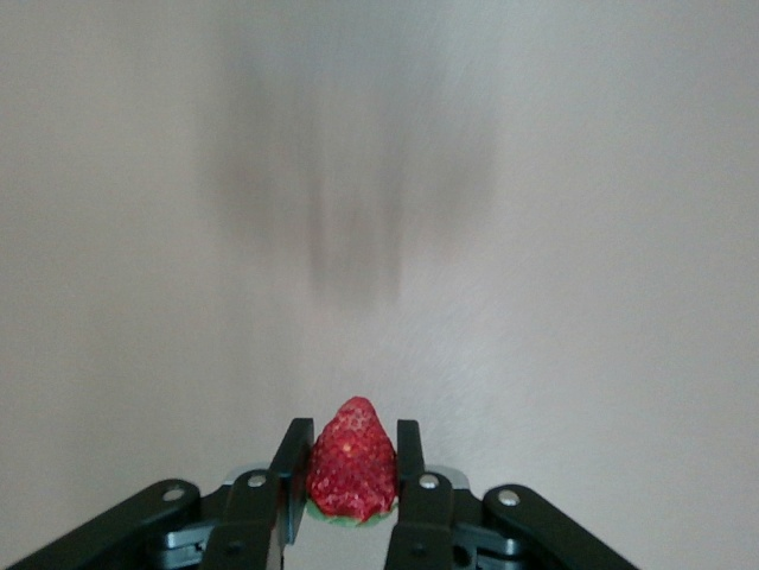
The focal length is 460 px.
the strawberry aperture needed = 2.6cm.
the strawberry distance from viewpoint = 12.7cm.
